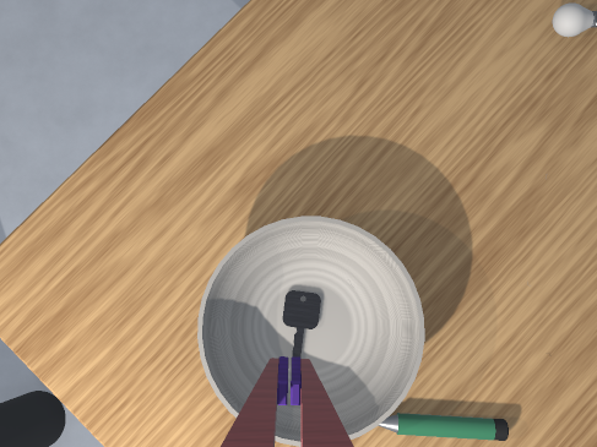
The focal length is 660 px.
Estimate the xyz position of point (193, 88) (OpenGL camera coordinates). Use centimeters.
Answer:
(-7.8, 10.0, -48.4)

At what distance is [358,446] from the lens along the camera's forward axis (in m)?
0.458

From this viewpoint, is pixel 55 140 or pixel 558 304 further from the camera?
pixel 55 140

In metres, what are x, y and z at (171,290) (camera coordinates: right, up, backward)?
(-0.090, -0.048, -0.468)

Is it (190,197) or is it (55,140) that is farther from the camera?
(55,140)

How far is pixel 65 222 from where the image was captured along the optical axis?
1.550 feet

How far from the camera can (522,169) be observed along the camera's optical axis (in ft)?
1.575

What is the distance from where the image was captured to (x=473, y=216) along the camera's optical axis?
1.561 feet

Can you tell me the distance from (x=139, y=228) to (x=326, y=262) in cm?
13.6

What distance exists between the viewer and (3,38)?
111.6cm

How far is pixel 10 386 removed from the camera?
1.055 meters

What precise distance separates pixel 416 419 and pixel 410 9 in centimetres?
29.5

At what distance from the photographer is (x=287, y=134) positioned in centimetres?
48.1

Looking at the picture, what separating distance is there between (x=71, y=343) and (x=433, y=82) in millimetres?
320

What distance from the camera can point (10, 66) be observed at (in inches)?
43.75

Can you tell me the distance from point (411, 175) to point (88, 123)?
77.2 cm
